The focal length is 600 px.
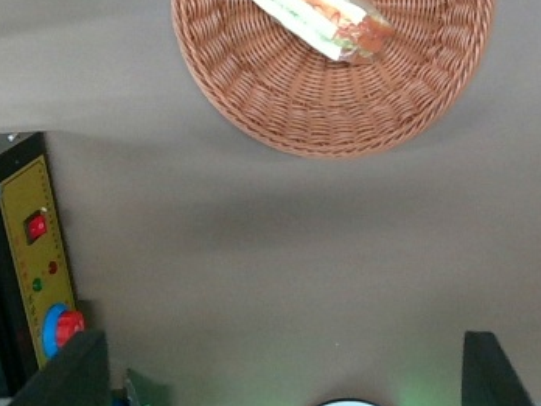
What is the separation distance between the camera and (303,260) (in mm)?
690

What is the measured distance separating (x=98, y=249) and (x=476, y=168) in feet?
1.41

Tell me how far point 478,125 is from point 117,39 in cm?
38.2

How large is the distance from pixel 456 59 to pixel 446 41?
2.3 centimetres

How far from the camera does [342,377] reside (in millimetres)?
744

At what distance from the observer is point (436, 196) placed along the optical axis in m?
0.65

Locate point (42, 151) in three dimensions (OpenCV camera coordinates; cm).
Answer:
(-23.6, -5.5, 65.7)

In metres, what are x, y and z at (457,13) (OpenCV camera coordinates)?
(0.176, -0.178, 0.540)

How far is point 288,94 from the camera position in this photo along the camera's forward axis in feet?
1.99

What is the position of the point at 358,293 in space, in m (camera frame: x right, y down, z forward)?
(0.103, 0.103, 0.699)

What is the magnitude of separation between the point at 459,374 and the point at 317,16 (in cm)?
47.4

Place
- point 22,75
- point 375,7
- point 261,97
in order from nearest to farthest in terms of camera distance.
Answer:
point 375,7
point 261,97
point 22,75

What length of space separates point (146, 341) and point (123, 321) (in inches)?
1.45

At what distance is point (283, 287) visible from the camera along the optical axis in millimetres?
705

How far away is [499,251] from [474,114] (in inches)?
6.42

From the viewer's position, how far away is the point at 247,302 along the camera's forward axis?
0.72 m

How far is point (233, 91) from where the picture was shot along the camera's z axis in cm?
58.7

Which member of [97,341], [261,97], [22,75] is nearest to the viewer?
[97,341]

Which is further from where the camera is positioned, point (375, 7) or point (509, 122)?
point (509, 122)

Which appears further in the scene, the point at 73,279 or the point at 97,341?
the point at 73,279

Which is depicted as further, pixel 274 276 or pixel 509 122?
pixel 274 276

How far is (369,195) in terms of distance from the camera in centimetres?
65.3

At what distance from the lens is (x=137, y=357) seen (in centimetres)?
76.0
